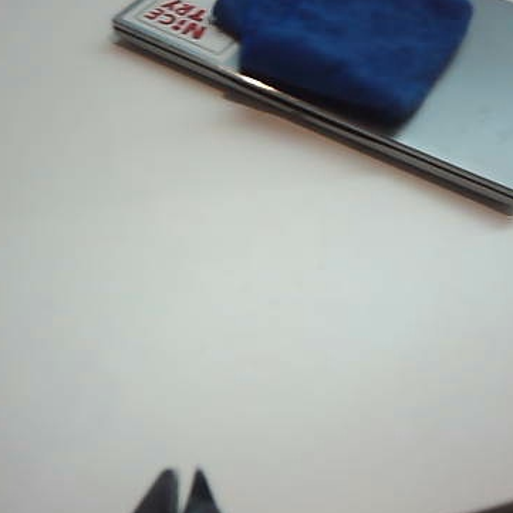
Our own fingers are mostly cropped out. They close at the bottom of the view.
[request] Are the gripper fingertips closer than 100 cm to the blue rag? Answer yes or no.
[reply] yes
